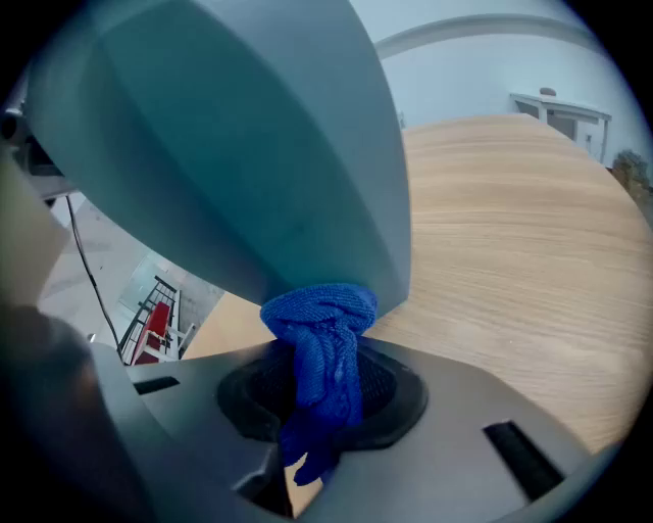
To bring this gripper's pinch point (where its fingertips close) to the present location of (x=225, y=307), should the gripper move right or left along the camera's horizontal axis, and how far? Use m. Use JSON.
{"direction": "left", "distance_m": 0.228}

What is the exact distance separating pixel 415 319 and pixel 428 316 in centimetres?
1.1

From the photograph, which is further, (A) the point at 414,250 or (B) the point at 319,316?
(A) the point at 414,250

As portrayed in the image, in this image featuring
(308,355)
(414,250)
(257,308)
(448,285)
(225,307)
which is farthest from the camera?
(225,307)

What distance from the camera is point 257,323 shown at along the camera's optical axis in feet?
0.80

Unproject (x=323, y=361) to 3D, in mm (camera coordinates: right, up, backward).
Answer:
(0, -54, -74)

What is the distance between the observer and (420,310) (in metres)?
0.12

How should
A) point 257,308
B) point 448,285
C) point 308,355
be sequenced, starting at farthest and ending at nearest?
point 257,308, point 448,285, point 308,355

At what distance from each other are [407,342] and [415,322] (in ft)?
0.07

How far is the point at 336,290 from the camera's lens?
3.75 inches

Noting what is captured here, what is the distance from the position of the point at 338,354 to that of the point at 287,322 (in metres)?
0.04

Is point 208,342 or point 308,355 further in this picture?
point 208,342

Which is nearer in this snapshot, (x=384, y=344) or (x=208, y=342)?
(x=384, y=344)

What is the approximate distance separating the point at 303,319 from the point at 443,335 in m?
0.12

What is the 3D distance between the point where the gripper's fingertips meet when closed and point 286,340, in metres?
0.03

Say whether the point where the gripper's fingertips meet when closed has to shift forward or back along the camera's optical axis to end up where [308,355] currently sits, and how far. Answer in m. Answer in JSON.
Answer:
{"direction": "back", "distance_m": 0.030}

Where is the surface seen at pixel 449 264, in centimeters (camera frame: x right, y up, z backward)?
(12.5, -0.4, -13.0)

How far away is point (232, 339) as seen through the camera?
25.1 centimetres

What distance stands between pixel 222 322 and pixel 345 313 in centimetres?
33.4

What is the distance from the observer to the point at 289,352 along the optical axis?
78 mm

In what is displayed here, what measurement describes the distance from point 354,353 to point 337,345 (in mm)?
11

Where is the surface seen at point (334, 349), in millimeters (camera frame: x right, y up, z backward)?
(6, -50, -79)

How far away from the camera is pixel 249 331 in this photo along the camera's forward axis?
24.1 cm

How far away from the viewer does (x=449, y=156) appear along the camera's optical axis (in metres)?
0.24

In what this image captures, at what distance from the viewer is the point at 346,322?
0.292ft

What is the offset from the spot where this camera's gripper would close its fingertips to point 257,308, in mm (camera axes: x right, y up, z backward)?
(-116, -37, -159)

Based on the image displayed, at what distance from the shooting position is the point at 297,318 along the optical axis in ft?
0.29
